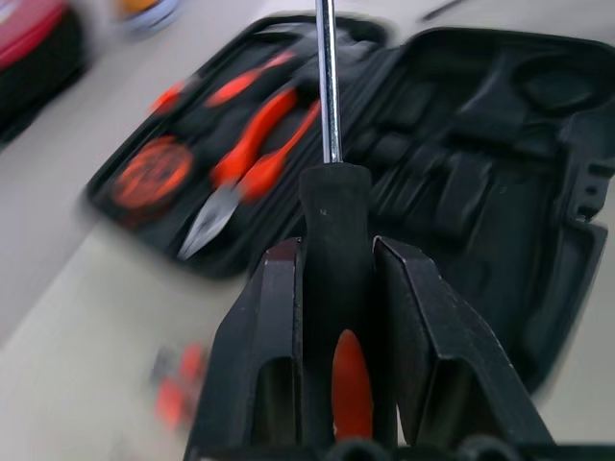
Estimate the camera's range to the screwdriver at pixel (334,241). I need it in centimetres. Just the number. 9.3
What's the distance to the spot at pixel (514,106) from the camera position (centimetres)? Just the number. 22.4
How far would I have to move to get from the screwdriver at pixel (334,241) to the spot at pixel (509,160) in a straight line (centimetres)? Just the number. 16.7
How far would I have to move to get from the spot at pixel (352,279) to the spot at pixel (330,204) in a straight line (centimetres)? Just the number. 2.1
